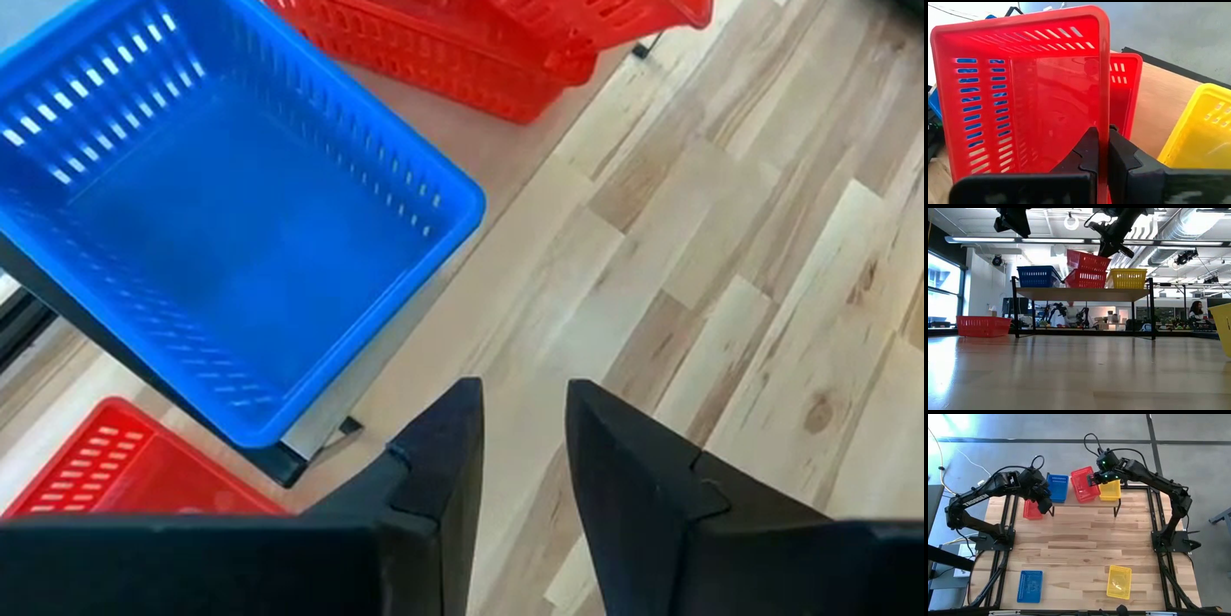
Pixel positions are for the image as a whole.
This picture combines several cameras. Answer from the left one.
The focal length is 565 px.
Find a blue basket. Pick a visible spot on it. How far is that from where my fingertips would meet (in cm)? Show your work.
Where the fingertips would meet: pixel (536, 407), depth ≈ 11.0 cm
Blue basket: pixel (201, 217), depth ≈ 23.5 cm
Ahead = object depth - fingertip depth = 23.5 - 11.0 = 12.5 cm
Right of the fingertips ≈ -12.8 cm
Down from the fingertips ≈ -5.7 cm
Straight-line distance = √(ahead² + right² + down²) = √(12.5² + (-12.8)² + (-5.7)²) = 18.8 cm
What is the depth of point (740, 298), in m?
0.440
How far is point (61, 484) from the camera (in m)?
0.303
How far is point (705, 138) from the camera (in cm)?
47.2
